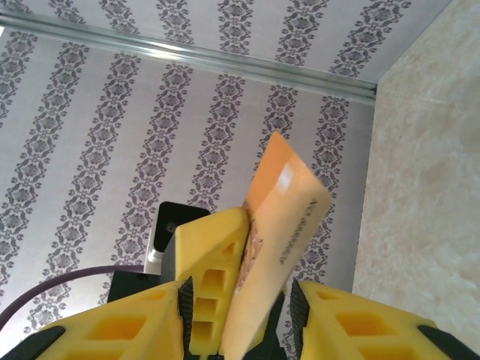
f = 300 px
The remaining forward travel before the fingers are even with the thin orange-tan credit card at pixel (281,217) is 1.7 cm.
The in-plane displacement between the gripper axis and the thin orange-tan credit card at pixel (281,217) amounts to 1.4 cm right and 1.8 cm up.
